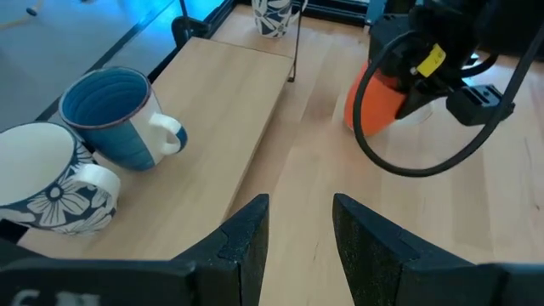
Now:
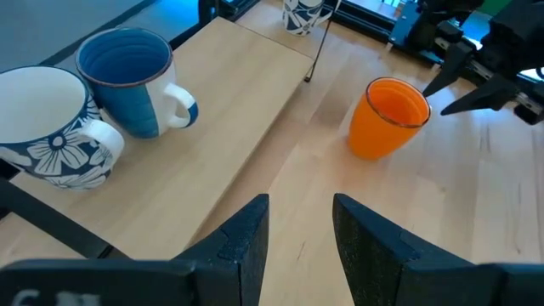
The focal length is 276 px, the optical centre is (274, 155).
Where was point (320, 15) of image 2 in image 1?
[292, 13]
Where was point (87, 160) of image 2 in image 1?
[88, 204]
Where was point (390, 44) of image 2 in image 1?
[367, 26]
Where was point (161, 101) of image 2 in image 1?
[149, 132]
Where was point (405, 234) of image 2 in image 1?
on the gripper
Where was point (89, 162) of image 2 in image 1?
[91, 206]
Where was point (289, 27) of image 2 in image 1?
[264, 32]
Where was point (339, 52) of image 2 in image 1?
[318, 45]
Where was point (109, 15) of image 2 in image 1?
[94, 57]
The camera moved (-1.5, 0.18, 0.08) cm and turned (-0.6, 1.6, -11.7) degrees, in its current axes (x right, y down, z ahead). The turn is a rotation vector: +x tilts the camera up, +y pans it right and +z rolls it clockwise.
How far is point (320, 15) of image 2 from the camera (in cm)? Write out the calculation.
Same point in image 1: (292, 13)
Lens distortion: small
With the camera's turn undone = (292, 13) rotated by (0.6, -1.6, 11.7) degrees = (313, 16)
Parallax in x = 313 - 320 = -7 px, too small to triangulate
Estimated depth ≈ 54.9 cm
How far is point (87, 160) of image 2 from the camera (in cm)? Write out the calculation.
Same point in image 1: (88, 204)
Lens distortion: small
With the camera's turn undone = (88, 204) rotated by (0.6, -1.6, 11.7) degrees = (71, 162)
Parallax in x = 71 - 87 = -16 px
Pixels from centre = 71 - 274 = -203 px
Depth = (focal length × move right - pixels from centre × move ahead) / parallax = (276 × (-1.5) - (-203) × 0.08) / (-16) = (-414 - (-16.24)) / (-16) = -397.76 / (-16) = 24.9 cm
